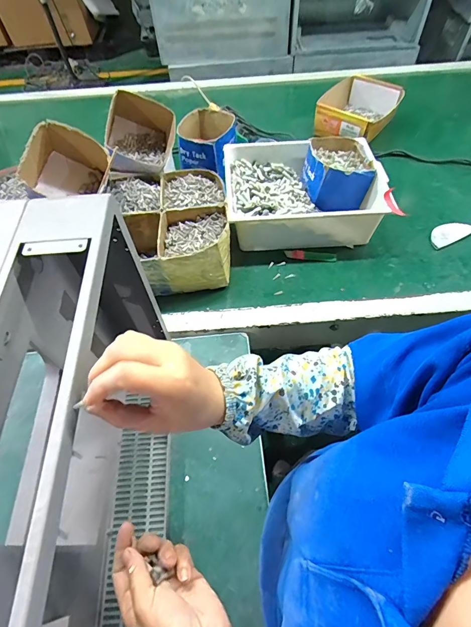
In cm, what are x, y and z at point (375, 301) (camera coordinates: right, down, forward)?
(28.8, -2.4, 72.9)

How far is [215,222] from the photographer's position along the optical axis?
2.458 feet

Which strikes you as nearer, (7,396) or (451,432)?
(451,432)

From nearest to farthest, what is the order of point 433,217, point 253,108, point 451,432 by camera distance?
point 451,432, point 433,217, point 253,108

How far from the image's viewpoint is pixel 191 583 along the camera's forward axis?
12.39 inches

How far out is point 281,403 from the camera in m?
0.332

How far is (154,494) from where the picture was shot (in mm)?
561

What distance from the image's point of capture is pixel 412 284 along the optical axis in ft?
2.517

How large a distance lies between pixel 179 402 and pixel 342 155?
80.8 centimetres

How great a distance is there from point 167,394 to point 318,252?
2.114 ft

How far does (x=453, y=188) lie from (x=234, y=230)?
0.605 metres

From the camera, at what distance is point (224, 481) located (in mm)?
569

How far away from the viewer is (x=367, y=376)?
1.119 ft

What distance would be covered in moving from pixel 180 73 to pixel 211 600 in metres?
1.653

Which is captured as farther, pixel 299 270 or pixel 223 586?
pixel 299 270

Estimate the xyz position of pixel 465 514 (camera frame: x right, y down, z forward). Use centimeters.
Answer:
(11.4, 10.0, 17.5)

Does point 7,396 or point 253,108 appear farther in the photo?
point 253,108

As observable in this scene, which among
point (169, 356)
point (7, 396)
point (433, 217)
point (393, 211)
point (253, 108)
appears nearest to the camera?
point (169, 356)

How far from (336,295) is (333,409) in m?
0.445

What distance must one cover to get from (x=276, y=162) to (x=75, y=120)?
0.871 metres

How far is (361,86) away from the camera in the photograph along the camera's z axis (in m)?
1.070

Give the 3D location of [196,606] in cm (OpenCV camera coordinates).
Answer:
(-3.3, 24.4, 29.4)

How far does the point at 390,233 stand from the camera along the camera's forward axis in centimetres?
85.2
